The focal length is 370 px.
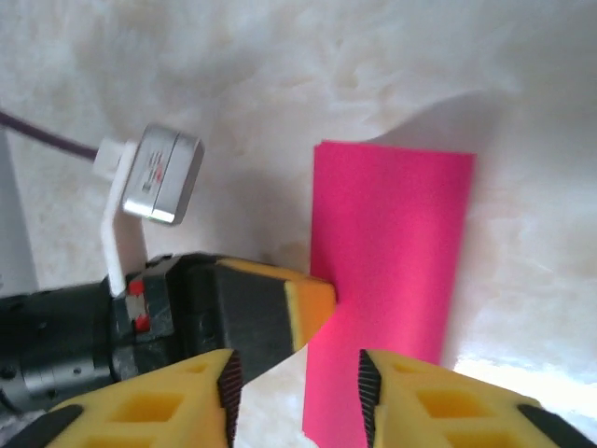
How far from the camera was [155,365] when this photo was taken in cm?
14.0

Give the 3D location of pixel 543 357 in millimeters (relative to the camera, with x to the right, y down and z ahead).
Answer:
(99, 53, 147)

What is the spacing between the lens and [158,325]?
14.2 cm

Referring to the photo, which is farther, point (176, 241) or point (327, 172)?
point (176, 241)

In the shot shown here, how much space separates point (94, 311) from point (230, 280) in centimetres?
6.1

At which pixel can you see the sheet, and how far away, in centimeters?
[392, 252], 17.8 centimeters

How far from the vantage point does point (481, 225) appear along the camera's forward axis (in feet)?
0.500

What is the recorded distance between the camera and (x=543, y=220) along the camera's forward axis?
0.454ft

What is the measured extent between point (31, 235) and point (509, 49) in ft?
2.051

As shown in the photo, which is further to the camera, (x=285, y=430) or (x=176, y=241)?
(x=176, y=241)

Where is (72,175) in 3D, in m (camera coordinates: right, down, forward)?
(-0.251, -0.059, 0.403)

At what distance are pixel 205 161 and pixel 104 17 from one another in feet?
0.554

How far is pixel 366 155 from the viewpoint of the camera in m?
0.178

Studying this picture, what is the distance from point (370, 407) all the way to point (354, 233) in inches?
4.40

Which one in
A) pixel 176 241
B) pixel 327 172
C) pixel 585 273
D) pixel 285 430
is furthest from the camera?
pixel 176 241

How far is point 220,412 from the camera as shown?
80 mm

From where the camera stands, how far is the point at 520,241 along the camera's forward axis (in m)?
0.144

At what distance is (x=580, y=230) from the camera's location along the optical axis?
13.2 cm
